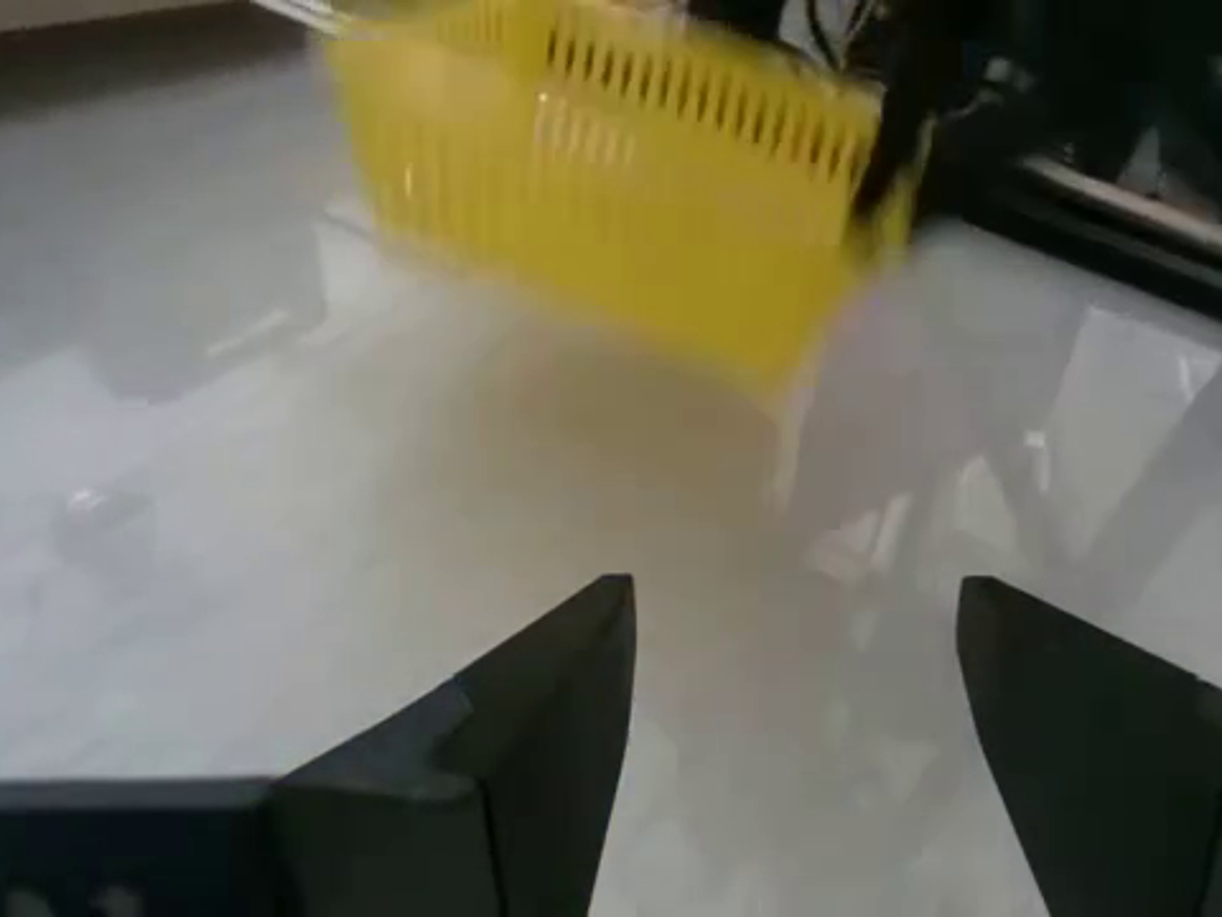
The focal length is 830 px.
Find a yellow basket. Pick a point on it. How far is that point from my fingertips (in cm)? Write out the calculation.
Where the fingertips would meet: at (801, 611), depth: about 11.0 cm
Yellow basket: at (617, 166), depth: about 21.2 cm
Ahead = object depth - fingertip depth = 21.2 - 11.0 = 10.2 cm
Right of the fingertips: about -3.8 cm
Down from the fingertips: about -9.6 cm
Straight-line distance = sqrt(ahead^2 + right^2 + down^2) = sqrt(10.2^2 + (-3.8)^2 + (-9.6)^2) = 14.5 cm
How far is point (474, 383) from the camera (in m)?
0.279
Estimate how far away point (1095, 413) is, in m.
0.364
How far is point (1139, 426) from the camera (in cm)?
36.6
